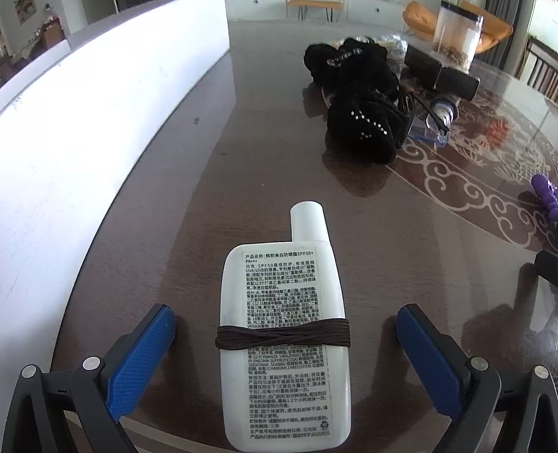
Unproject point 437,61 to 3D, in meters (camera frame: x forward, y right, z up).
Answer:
(0.205, 0.170, 0.180)

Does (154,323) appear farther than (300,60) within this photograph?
No

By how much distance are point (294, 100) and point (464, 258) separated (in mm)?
190

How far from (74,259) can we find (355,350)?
0.550 feet

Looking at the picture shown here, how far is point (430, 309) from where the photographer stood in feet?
0.377

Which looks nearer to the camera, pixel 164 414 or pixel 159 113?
pixel 164 414

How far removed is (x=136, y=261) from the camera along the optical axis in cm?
13.5

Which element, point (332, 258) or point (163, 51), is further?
point (163, 51)

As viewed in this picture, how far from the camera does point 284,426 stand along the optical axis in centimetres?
7.1

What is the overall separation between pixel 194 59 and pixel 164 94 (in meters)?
0.072

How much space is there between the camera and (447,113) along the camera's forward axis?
0.184 m

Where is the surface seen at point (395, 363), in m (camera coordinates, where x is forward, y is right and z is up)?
(0.102, 0.054, -0.063)

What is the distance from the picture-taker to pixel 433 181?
16.4cm

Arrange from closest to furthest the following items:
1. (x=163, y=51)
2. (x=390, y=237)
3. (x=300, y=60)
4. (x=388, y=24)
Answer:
1. (x=390, y=237)
2. (x=163, y=51)
3. (x=300, y=60)
4. (x=388, y=24)

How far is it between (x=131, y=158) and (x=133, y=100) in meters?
0.046

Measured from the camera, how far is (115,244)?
14.2 cm

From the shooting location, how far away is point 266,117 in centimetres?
20.6

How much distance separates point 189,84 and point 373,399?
305 mm

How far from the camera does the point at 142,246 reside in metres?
0.141

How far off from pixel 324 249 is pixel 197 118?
0.175 metres

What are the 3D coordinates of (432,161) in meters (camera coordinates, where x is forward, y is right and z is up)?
(0.176, 0.119, 0.052)

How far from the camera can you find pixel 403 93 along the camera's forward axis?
0.180 m

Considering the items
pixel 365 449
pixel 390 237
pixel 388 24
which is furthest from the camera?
pixel 388 24
